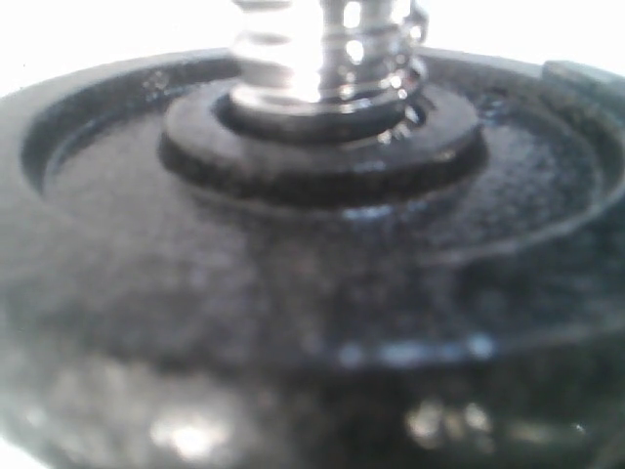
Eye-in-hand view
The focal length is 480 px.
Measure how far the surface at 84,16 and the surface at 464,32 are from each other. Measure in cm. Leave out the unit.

19

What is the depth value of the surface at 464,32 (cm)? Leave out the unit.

27

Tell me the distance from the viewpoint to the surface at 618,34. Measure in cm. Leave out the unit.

30

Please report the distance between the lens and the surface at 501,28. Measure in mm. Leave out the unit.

275

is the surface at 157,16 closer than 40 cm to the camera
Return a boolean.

true

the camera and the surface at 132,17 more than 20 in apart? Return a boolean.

false

